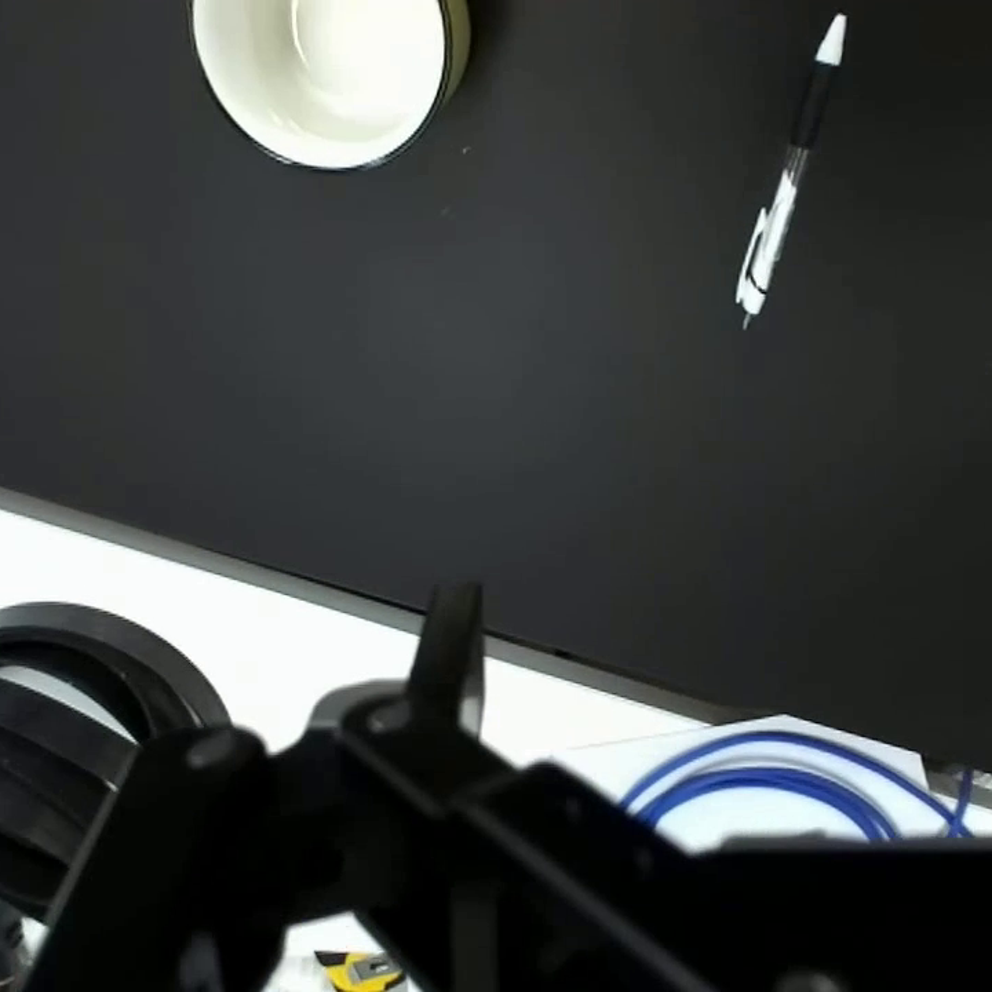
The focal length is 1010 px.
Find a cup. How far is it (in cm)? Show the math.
Position in the image: (339, 77)
Endpoints: (210, 85), (445, 85)
Apparent size = 445 - 210 = 235 px
Actual size ≈ 8.8 cm
Distance = focal length × actual size / apparent size = 1010 × 8.8 / 235 = 37.8 cm
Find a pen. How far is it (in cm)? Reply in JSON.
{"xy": [770, 234], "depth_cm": 47.0}
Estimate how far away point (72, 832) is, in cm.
59.3
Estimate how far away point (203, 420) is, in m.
0.537
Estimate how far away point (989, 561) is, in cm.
55.4
